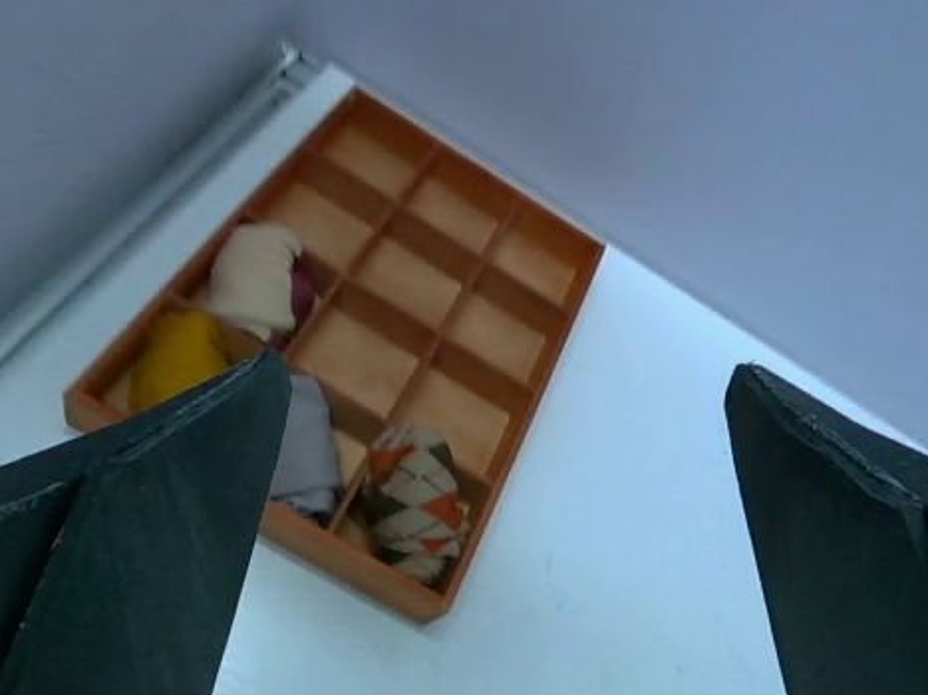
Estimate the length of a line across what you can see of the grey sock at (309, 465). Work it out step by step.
Real span: about 7.6 cm
Edges: (300, 513), (323, 392)
Span in pixels = sqrt((323 - 300)^2 + (513 - 392)^2) = 123 px
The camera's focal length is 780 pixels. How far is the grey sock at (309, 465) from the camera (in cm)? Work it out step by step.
Distance = focal length * real span / span in pixels = 780 * 7.6 / 123 = 48.2 cm
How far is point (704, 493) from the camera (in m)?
0.67
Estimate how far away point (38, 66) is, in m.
0.40
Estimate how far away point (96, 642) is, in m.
0.09
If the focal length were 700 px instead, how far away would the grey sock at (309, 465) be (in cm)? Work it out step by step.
Distance = focal length * real span / span in pixels = 700 * 7.6 / 123 = 43.3 cm
